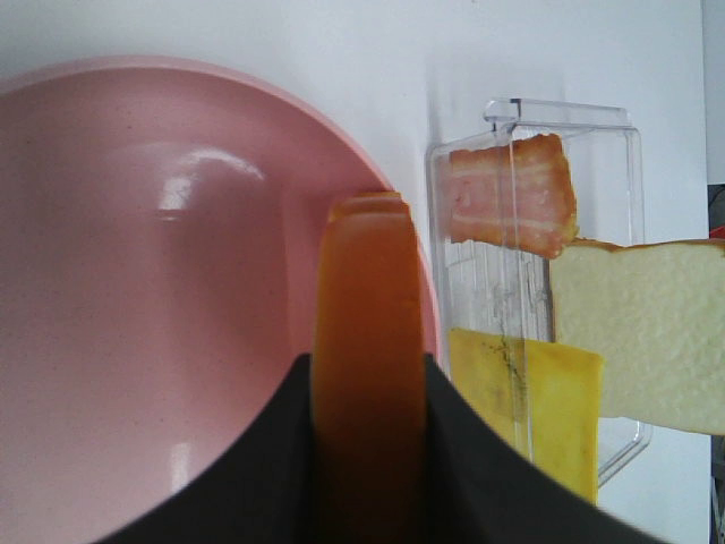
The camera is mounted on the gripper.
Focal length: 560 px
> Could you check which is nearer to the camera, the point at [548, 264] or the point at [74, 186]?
The point at [74, 186].
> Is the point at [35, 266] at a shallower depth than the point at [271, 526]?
No.
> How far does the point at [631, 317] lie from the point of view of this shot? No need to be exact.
Approx. 315 mm.
